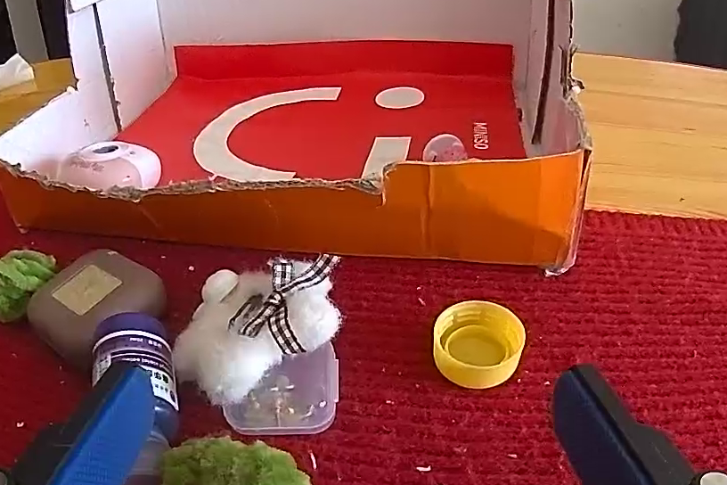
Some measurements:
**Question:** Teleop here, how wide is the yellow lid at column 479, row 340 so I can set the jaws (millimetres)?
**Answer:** 30 mm

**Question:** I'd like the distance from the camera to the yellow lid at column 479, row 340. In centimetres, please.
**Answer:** 18.2 cm

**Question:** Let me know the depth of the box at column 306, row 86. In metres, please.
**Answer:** 0.379 m

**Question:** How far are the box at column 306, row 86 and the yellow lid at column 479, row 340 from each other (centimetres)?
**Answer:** 25.0 cm

